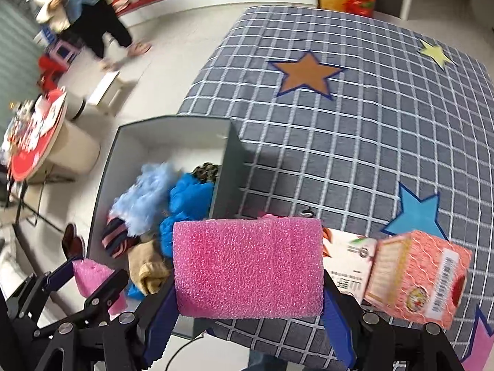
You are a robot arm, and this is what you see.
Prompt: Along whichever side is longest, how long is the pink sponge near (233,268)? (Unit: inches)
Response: 2.7 inches

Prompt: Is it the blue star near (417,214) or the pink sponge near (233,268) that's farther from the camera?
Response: the blue star

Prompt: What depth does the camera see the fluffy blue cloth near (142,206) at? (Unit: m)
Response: 0.292 meters

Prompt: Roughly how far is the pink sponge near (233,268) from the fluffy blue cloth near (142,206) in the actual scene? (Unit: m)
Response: 0.243 meters

